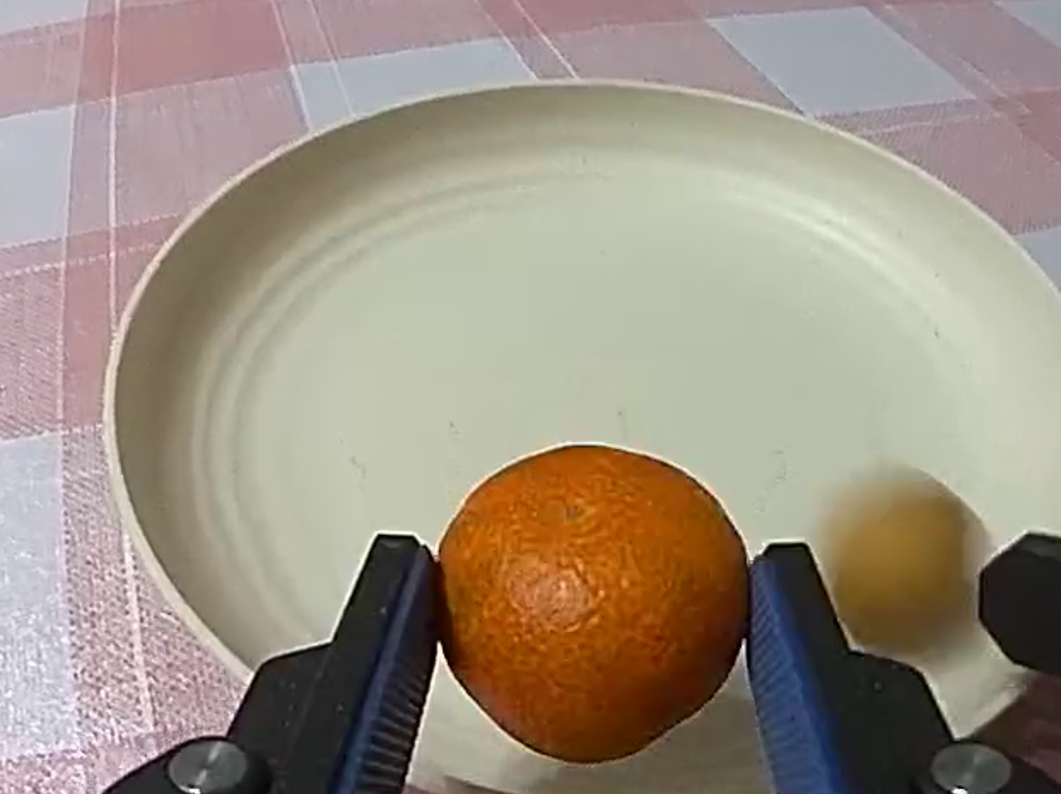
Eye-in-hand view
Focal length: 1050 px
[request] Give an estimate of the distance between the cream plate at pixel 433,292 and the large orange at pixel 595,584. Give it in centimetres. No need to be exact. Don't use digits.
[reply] fourteen centimetres
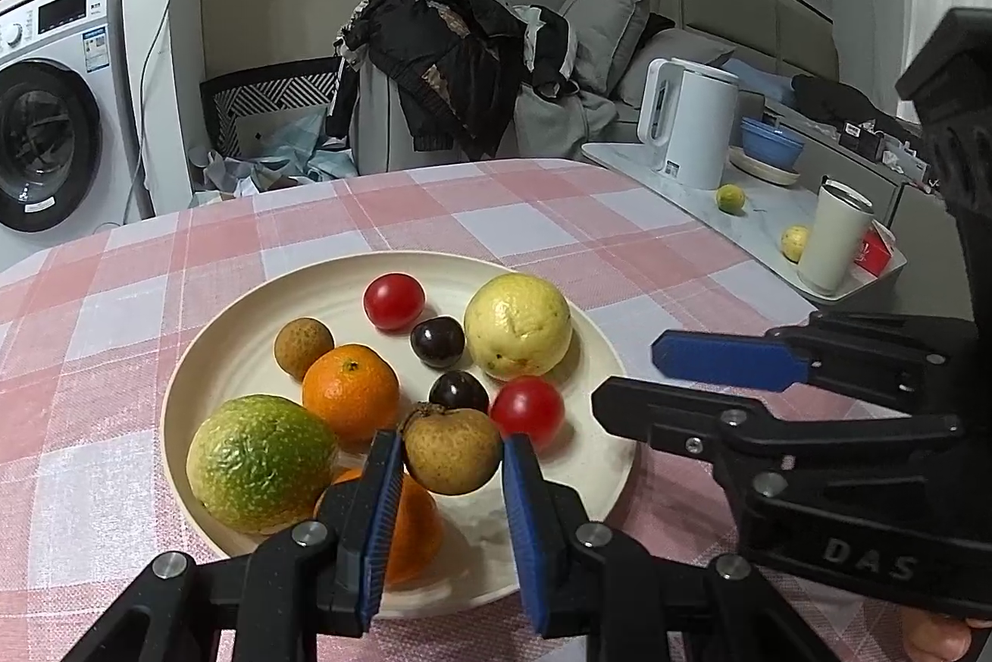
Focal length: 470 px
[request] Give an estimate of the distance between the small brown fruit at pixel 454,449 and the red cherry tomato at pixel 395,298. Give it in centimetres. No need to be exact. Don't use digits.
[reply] thirteen centimetres
